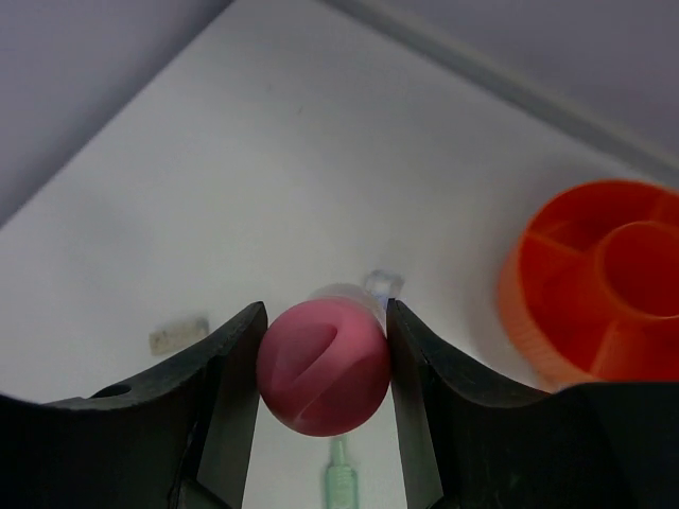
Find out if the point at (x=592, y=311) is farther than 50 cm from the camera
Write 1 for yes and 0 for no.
0

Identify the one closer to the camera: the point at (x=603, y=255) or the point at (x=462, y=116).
The point at (x=603, y=255)

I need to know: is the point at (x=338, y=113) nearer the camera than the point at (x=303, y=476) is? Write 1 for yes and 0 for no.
0

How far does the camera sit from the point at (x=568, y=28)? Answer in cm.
37.9 cm

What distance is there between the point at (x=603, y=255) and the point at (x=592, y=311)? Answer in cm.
4.0 cm

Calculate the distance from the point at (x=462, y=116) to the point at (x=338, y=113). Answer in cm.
12.7 cm

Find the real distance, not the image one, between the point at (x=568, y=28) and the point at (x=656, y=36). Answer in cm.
7.1 cm

